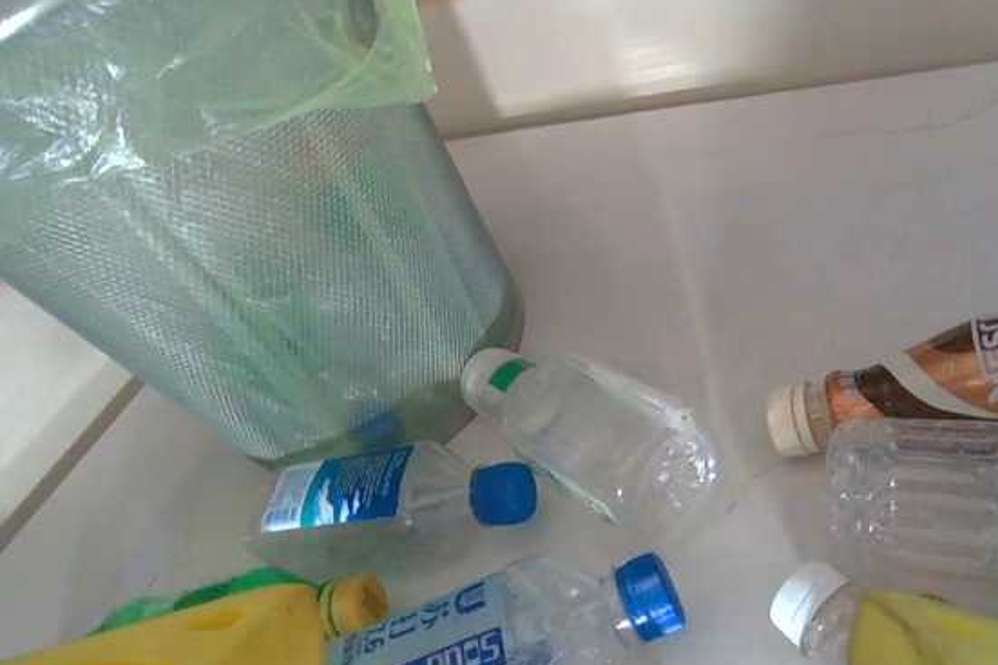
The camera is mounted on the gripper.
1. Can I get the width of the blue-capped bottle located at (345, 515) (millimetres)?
55 millimetres
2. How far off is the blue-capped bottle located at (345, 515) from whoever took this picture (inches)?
13.8 inches
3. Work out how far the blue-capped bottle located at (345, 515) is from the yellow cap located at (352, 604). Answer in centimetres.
4.4 centimetres
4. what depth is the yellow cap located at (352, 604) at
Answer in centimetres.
32.8 centimetres
